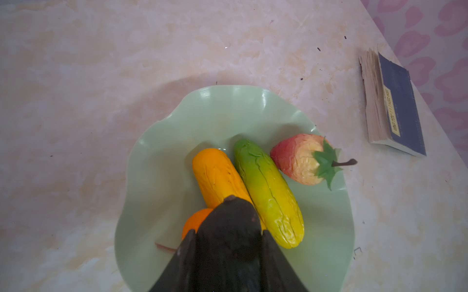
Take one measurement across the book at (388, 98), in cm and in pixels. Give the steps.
Actual size ≈ 18.6 cm
Opposite edges: (380, 53), (397, 148)
Size in pixels = √((397 - 380)² + (148 - 53)²) = 97 px
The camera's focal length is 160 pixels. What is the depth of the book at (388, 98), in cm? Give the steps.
Depth = focal length × actual size / size in pixels = 160 × 18.6 / 97 = 30.7 cm
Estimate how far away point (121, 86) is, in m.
0.209
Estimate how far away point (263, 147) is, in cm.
21.9
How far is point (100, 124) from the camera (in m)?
0.192
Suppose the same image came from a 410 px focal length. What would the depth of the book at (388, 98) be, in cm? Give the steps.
Depth = focal length × actual size / size in pixels = 410 × 18.6 / 97 = 78.6 cm
